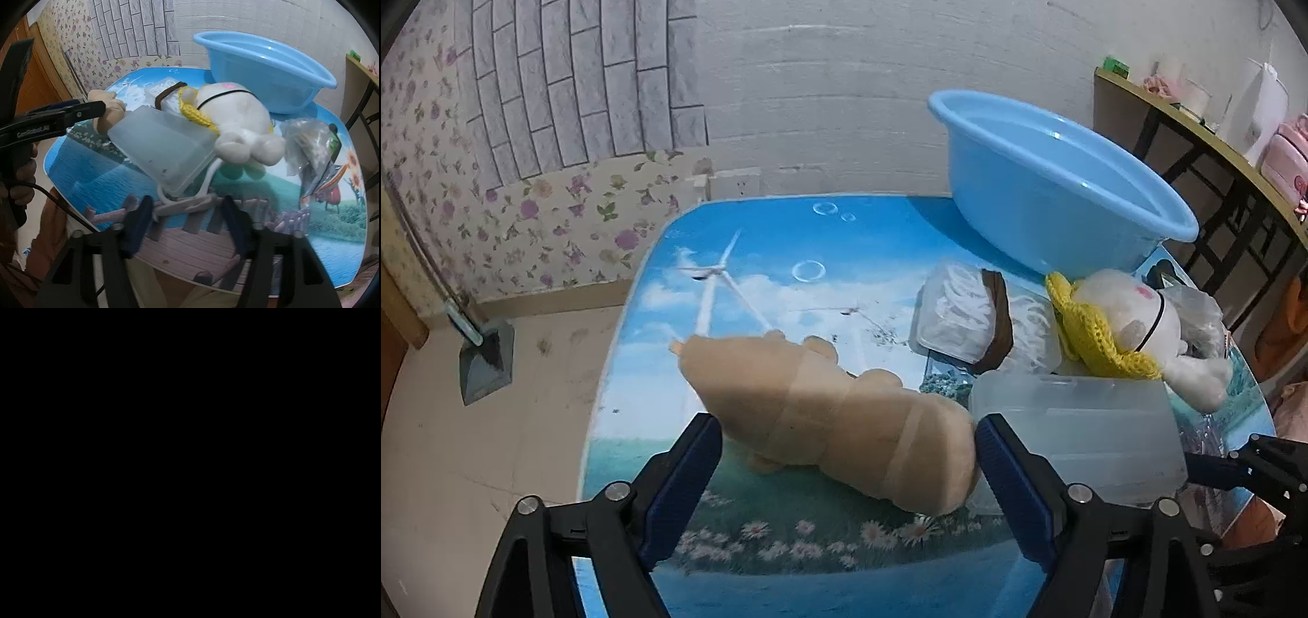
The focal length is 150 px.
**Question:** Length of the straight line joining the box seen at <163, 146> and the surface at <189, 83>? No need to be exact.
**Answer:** ~18 centimetres

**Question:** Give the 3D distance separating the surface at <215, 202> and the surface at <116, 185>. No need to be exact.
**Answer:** ~10 centimetres

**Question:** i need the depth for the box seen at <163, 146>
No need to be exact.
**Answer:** ~12 centimetres

